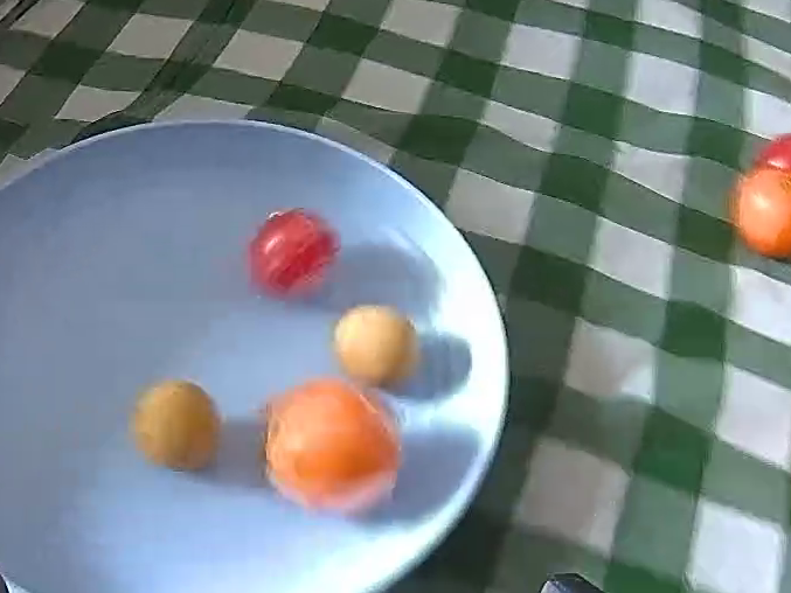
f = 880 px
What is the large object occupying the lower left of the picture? It is a round plate.
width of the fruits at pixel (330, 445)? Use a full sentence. A grasp on the fruits at pixel (330, 445) requires a jaw opening of about 3.8 centimeters.
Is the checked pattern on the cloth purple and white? No, green and white.
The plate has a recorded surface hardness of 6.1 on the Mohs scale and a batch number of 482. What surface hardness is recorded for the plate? The recorded surface hardness of the plate is 6.1 on the Mohs scale.
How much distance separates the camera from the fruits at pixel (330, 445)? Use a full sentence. In camera coordinates, the fruits at pixel (330, 445) has a depth of 23.8 centimeters.
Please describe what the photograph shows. The photograph shows a pale blue plate holding four round, fruit-like items in red, yellow and orange on a green and white checked cloth, with further red and orange round items at the right edge.
